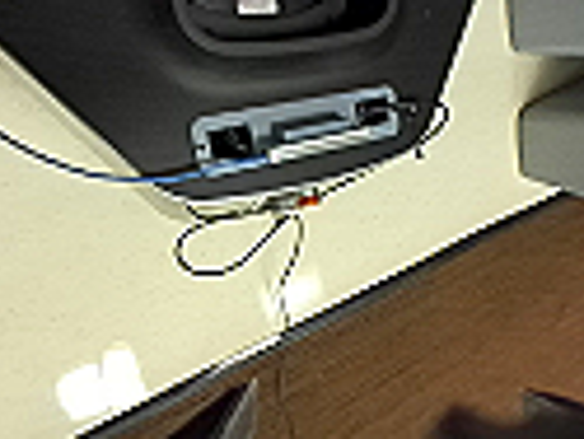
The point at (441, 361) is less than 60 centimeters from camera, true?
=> No
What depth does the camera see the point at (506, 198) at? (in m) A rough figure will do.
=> I'd say 1.07 meters.
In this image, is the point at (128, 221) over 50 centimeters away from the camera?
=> Yes
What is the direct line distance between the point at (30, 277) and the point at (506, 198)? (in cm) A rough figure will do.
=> Estimated: 105 centimeters.
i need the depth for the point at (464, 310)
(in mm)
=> It's about 1132 millimeters away.
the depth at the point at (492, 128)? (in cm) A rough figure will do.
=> Around 98 centimeters.
